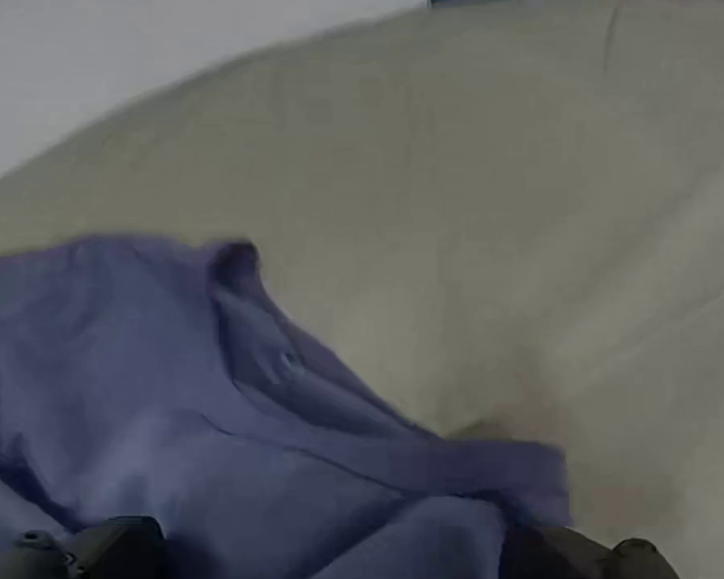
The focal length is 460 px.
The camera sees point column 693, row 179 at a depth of 21.9 cm.
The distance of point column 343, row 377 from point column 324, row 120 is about 28.9 cm.
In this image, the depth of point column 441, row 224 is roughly 25.0 cm.
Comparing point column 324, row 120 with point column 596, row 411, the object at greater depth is point column 324, row 120.
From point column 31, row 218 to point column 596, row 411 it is 59.9 cm.
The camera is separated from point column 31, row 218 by 46.7 cm.
